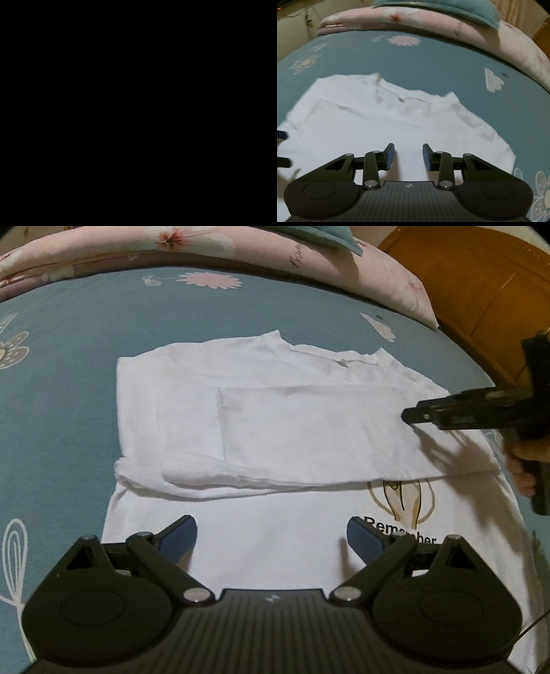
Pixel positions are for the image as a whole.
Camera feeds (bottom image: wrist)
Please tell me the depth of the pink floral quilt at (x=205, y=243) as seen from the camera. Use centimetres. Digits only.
45.0
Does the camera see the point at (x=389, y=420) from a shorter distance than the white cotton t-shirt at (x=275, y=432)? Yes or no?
no
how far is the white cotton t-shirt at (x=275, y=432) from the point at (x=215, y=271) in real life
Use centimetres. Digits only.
56.4
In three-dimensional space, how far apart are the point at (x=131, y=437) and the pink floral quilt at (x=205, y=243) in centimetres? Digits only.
59.5
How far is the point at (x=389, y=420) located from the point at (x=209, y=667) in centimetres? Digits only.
27.0
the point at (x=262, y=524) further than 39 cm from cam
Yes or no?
no
